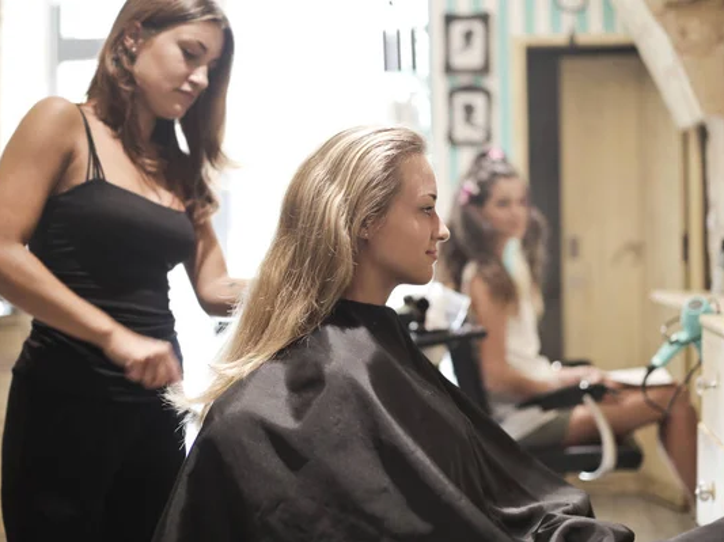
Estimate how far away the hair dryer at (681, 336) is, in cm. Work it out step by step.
Edges: (700, 296), (657, 368)
Physical size ≈ 24.8 cm
Size in pixels = √((700 − 657)² + (368 − 296)²) = 84 px
Focal length ≈ 970 px
Depth = focal length × physical size / size in pixels = 970 × 24.8 / 84 = 286.4 cm
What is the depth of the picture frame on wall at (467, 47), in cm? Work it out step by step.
Edges: (467, 14), (467, 73)
Physical size ≈ 23.9 cm
Size in pixels = 73 − 14 = 59 px
Depth = focal length × physical size / size in pixels = 970 × 23.9 / 59 = 392.9 cm
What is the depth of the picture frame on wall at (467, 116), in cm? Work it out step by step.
Edges: (469, 85), (469, 146)
Physical size ≈ 24.9 cm
Size in pixels = 146 − 85 = 61 px
Depth = focal length × physical size / size in pixels = 970 × 24.9 / 61 = 396.0 cm
